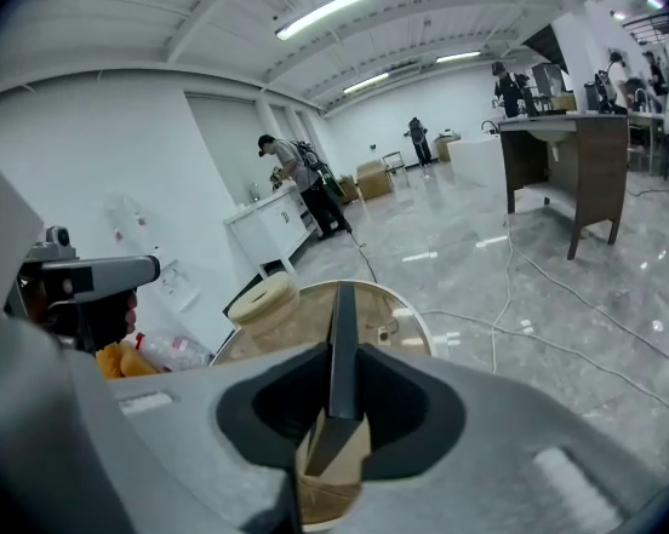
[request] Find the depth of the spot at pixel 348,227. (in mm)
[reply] 2305 millimetres or so.
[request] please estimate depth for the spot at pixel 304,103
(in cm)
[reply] 363.1 centimetres, roughly.
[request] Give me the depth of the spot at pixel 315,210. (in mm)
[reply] Looks like 2277 millimetres.
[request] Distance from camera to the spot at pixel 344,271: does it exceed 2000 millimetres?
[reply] no
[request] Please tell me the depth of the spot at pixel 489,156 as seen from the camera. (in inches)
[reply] The depth is 61.4 inches.
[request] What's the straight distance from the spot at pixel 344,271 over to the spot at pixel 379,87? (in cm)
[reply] Best guess: 536.3 centimetres.
